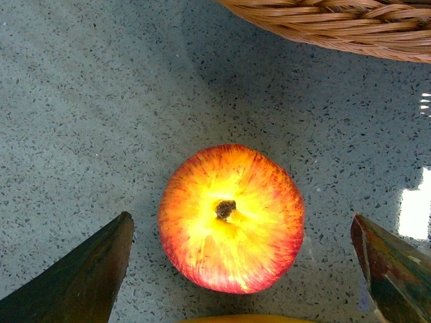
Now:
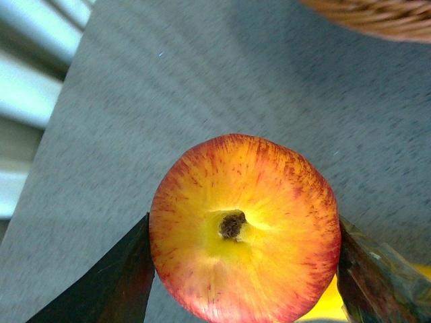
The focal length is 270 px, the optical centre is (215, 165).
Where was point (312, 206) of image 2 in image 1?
moved
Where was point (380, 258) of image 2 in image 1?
on the gripper
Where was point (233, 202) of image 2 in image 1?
moved
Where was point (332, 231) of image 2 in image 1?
on the gripper
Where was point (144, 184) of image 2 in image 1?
out of view
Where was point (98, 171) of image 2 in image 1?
out of view
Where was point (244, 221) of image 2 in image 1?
moved
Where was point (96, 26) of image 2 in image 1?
out of view
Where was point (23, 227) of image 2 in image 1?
out of view
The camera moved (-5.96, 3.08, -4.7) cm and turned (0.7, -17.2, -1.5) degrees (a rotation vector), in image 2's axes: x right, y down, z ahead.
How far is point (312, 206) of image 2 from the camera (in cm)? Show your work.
Match in image 1: it moved, so can't triangulate
Estimated depth ~ 7.6 cm
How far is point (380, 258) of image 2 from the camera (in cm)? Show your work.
Match in image 1: it moves with the camera, so can't triangulate
Estimated depth ~ 7.3 cm
